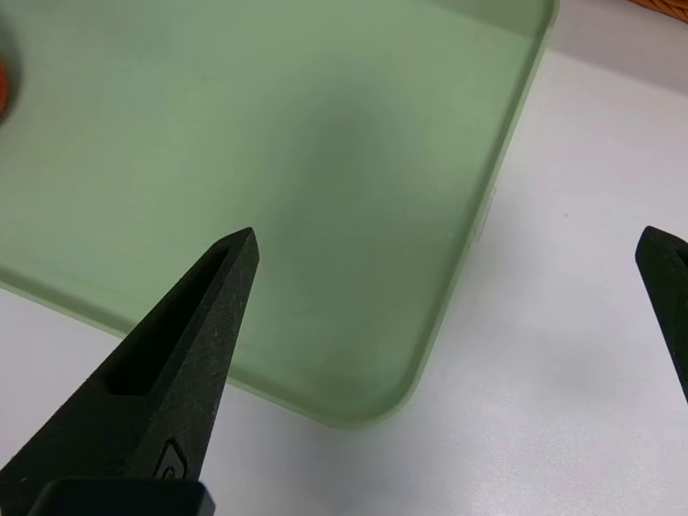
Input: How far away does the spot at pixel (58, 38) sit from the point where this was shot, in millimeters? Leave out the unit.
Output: 298
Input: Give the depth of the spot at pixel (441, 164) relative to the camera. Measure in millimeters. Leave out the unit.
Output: 258
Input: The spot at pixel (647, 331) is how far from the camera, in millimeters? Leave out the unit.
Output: 232
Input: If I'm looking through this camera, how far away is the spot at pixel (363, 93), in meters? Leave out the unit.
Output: 0.271
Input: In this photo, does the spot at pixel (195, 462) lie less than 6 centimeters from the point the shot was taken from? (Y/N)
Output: N.
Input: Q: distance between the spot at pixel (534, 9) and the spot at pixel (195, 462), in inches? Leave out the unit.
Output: 11.1
